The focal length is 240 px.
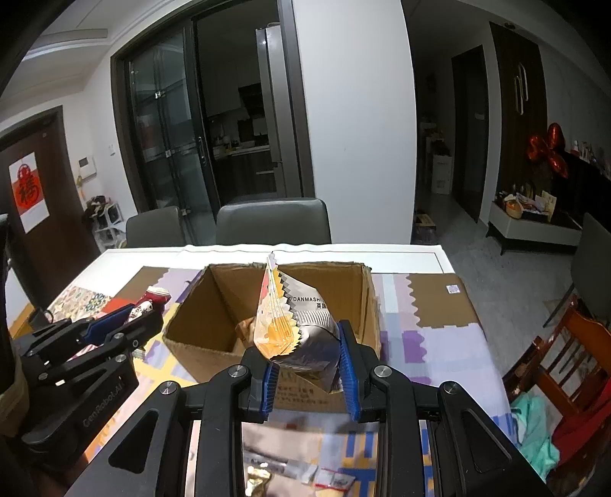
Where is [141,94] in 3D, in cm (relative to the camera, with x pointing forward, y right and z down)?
(112.5, -131.3, -132.4)

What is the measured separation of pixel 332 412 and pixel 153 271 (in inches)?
26.23

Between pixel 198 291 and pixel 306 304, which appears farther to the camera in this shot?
pixel 198 291

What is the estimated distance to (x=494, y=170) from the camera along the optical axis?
64.92 inches

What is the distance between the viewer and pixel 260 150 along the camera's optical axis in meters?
3.043

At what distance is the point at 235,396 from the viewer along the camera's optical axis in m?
0.065

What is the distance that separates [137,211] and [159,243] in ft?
3.945

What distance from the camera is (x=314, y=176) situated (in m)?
1.276

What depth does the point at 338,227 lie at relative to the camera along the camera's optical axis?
1435 millimetres

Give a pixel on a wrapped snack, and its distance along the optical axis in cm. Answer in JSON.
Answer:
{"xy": [244, 331], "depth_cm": 33.7}

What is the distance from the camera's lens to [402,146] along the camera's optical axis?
1087mm

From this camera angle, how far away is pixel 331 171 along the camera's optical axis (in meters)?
1.242

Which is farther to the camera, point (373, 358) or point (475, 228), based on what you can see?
point (475, 228)

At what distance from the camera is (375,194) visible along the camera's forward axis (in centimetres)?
127.5

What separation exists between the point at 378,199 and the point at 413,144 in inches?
15.12

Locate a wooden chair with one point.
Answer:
[565, 359]

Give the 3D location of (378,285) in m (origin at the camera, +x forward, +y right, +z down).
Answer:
(0.485, 0.147, 0.046)

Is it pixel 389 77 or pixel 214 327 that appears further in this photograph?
pixel 389 77

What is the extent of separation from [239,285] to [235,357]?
0.515ft
